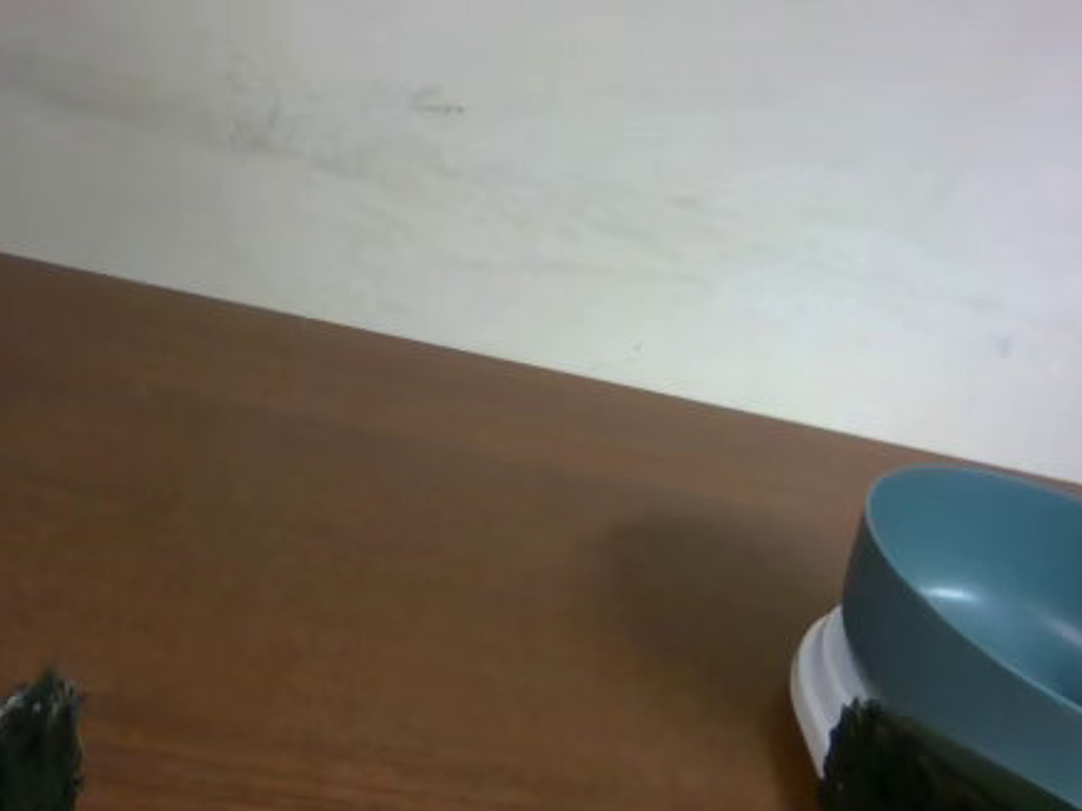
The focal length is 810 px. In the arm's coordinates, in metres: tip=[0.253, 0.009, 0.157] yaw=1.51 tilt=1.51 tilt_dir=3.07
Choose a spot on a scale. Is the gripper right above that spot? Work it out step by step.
Scale: at (827, 682)
Spot straight below the gripper: below the image
Offset right in the image ≈ 0.179 m
Offset up in the image ≈ 0.175 m
Image right, in the arm's axes = (cos(yaw), sin(yaw)) = (cos(1.51), sin(1.51)) = (0.061, 0.998)
Image up, in the arm's axes = (-sin(yaw), cos(yaw)) = (-0.998, 0.061)
Move = offset right * image right + offset up * image up = 0.179 * (0.061, 0.998) + 0.175 * (-0.998, 0.061) = (-0.164, 0.189) m
New position = tip + move = (0.253, 0.009) + (-0.164, 0.189) = (0.089, 0.198) m
Distance to move = sqrt((-0.164)^2 + 0.189^2) = 0.250 m
Lined up (within 0.02 m)? 0.250 >= 0.02, so no
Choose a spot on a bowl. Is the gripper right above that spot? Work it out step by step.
Bowl: at (1053, 635)
Spot straight below the gripper: below the image
Offset right in the image ≈ 0.297 m
Offset up in the image ≈ 0.209 m
Image right, in the arm's axes = (cos(yaw), sin(yaw)) = (cos(1.51), sin(1.51)) = (0.061, 0.998)
Image up, in the arm's axes = (-sin(yaw), cos(yaw)) = (-0.998, 0.061)
Move = offset right * image right + offset up * image up = 0.297 * (0.061, 0.998) + 0.209 * (-0.998, 0.061) = (-0.190, 0.309) m
New position = tip + move = (0.253, 0.009) + (-0.190, 0.309) = (0.063, 0.318) m
Distance to move = sqrt((-0.190)^2 + 0.309^2) = 0.363 m
Lined up (within 0.02 m)? 0.363 >= 0.02, so no
